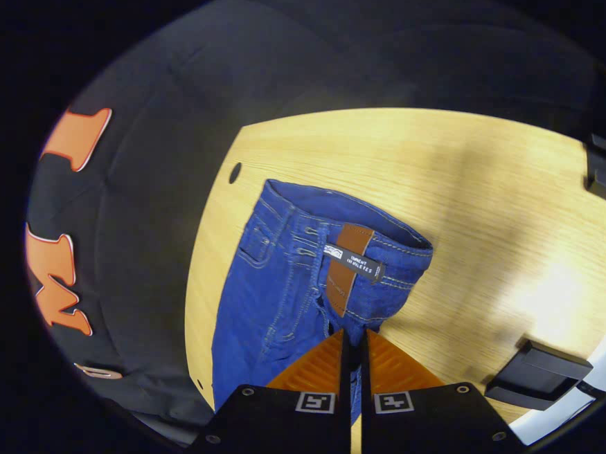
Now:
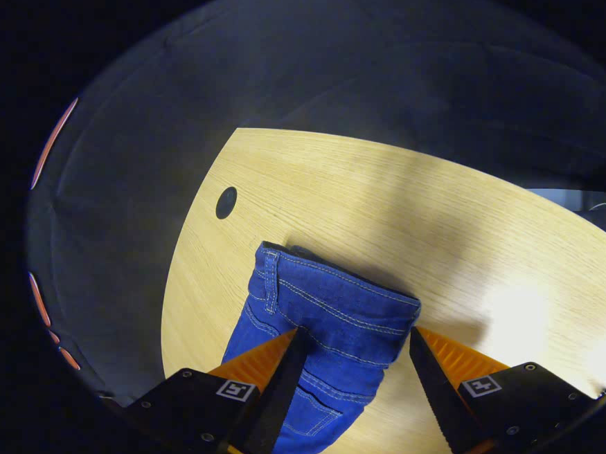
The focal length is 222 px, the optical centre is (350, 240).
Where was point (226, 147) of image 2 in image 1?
[237, 140]
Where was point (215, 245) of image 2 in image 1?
[231, 205]
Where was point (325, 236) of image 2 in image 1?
[284, 171]
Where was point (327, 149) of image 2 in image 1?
[290, 125]
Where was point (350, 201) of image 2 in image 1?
[298, 148]
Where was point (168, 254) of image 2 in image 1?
[196, 224]
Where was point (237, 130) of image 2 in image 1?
[243, 128]
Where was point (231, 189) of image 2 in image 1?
[239, 165]
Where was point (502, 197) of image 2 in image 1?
[377, 119]
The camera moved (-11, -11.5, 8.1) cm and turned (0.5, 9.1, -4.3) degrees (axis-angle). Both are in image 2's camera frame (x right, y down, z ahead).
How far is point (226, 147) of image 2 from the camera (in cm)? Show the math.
In image 1: (237, 140)
Lens distortion: too large to triangulate
Depth ≈ 35.4 cm
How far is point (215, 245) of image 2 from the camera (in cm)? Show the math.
In image 1: (231, 205)
Lens distortion: too large to triangulate
Depth ≈ 28.8 cm
